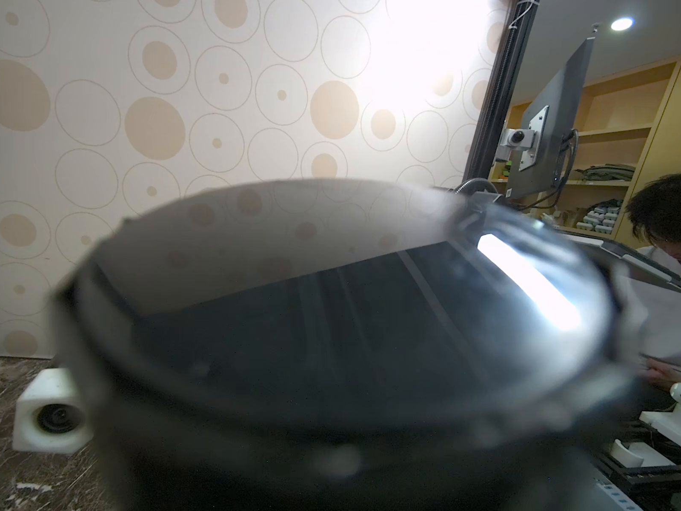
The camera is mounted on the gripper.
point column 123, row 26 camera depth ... 47.7 cm
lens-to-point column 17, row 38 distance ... 44.8 cm
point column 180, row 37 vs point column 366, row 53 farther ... point column 366, row 53
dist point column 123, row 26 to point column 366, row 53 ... 44.4 cm
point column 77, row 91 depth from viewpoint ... 48.3 cm
